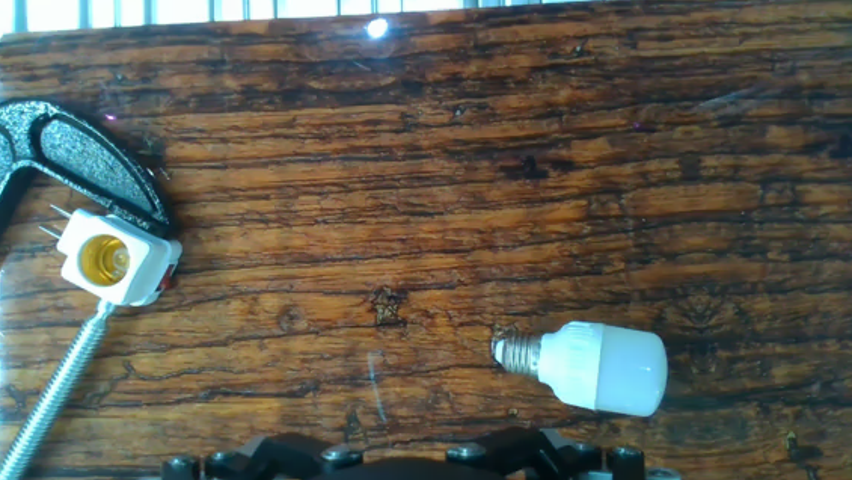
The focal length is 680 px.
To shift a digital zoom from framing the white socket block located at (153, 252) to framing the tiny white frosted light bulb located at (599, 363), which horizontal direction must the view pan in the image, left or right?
right
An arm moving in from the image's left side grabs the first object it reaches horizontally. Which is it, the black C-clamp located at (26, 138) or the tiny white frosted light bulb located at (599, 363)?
the black C-clamp
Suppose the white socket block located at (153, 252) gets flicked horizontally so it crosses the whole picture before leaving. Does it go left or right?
right
